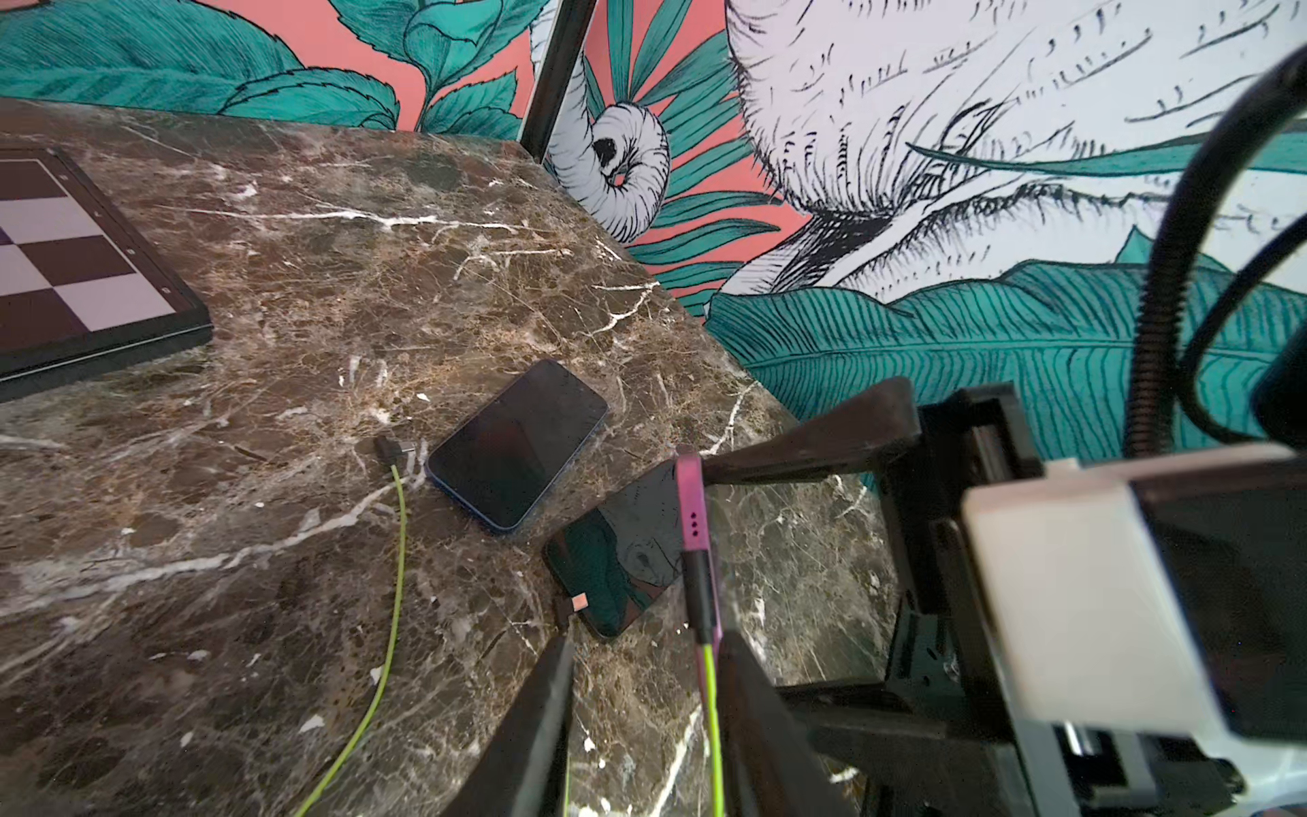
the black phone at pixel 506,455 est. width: 7.1 centimeters
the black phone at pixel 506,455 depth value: 31.7 centimeters
